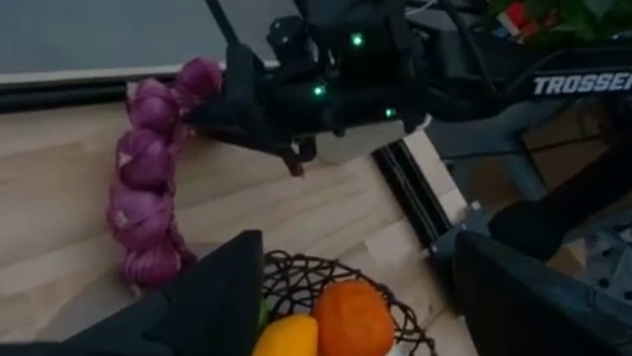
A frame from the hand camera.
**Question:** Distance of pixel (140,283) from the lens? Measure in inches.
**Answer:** 15.8 inches.

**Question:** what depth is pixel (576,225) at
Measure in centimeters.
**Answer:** 57.6 centimeters.

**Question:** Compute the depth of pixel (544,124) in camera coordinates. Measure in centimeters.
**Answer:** 227.7 centimeters.

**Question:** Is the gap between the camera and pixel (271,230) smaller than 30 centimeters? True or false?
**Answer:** False.

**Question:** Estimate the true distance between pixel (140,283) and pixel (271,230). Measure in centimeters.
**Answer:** 17.8 centimeters.

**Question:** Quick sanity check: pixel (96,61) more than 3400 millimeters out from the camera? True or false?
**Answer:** False.

